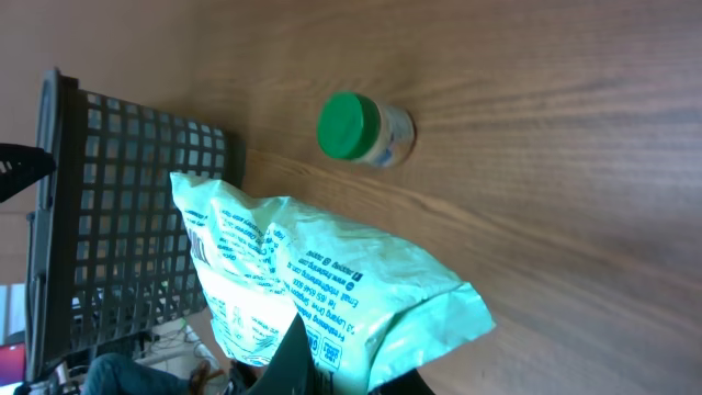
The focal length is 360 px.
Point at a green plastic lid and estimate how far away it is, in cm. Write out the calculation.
Pixel: (349, 116)
Endpoints: (343, 158), (354, 93)
Apparent size = sqrt((354 - 343)^2 + (158 - 93)^2) = 66 px
Real size ≈ 6.1 cm
Depth = focal length * real size / apparent size = 360 * 6.1 / 66 = 33.3 cm
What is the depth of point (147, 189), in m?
0.53
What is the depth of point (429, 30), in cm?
37.5
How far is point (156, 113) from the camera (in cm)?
53.2
